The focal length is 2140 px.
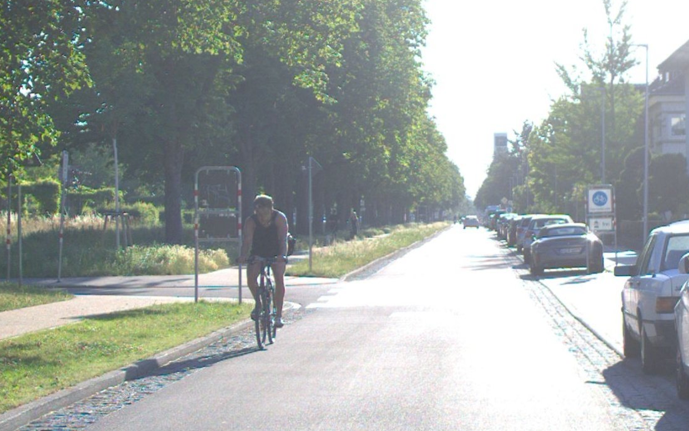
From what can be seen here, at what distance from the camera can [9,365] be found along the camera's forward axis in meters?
19.4

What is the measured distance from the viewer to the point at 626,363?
69.4 ft

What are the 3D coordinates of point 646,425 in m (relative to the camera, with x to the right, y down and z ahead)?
(2.09, 1.44, 14.80)

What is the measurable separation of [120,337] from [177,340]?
866mm

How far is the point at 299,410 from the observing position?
51.1 ft

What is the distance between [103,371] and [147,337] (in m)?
5.74

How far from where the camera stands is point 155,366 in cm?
2092

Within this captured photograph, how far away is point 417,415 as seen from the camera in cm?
1515

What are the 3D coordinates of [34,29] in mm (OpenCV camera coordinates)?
(-4584, -2729, 31570)

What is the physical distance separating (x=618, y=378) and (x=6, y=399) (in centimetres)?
575

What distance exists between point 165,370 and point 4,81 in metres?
17.7

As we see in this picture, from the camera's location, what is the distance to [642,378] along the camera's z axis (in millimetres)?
19286

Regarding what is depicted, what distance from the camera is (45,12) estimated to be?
3533 cm

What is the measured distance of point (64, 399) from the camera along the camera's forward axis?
1653cm

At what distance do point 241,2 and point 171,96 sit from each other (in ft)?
111

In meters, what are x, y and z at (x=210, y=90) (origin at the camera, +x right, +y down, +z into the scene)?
(-4.06, -3.75, 64.61)

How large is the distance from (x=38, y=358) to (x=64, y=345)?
78.1 inches

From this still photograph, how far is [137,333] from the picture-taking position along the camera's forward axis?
83.2 feet
